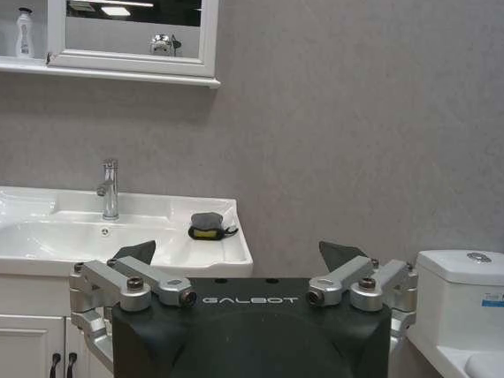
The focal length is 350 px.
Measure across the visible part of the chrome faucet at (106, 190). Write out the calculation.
Physical span ≈ 19.5 cm
Edges: (106, 160), (107, 220)
Apparent span = √((107 - 106)² + (220 - 160)²) = 60 px
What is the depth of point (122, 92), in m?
1.121
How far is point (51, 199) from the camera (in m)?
1.126
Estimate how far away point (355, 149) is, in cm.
118.9
